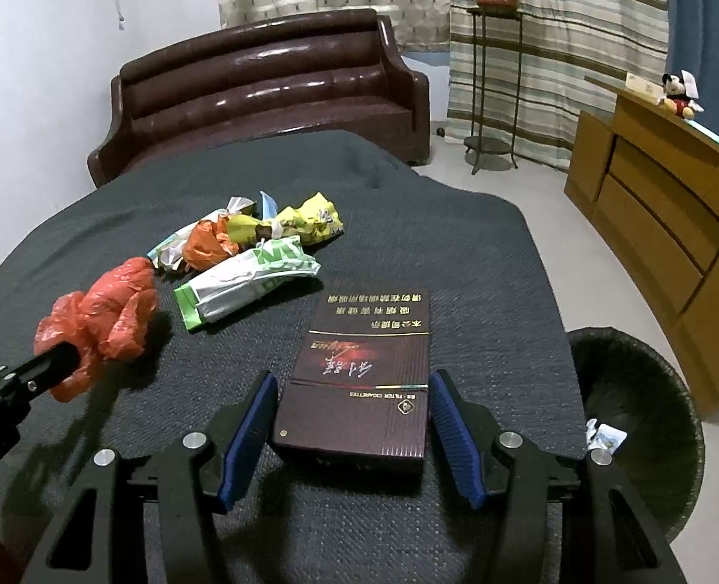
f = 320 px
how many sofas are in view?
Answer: one
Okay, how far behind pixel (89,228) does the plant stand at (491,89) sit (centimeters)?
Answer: 120.4
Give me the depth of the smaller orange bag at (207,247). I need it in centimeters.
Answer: 18.8
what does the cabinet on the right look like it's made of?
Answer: wood
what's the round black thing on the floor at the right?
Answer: a trash bin
